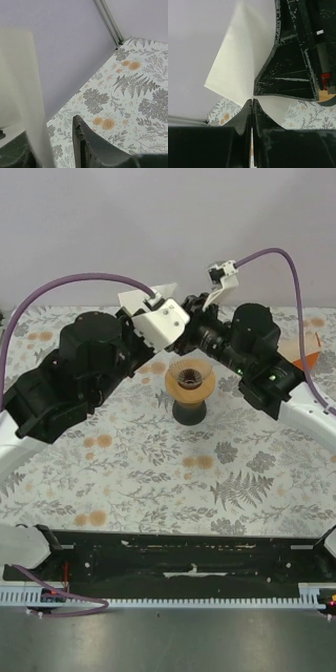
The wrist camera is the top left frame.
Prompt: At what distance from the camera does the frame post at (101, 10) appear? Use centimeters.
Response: 78.5 cm

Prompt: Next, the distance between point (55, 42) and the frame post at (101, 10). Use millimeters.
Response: 222 mm

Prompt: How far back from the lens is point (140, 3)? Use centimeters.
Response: 65.9 cm

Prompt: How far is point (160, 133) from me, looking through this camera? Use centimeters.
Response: 51.5 cm

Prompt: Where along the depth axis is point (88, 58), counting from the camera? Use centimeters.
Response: 84.3 cm

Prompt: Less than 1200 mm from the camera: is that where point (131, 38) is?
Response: yes

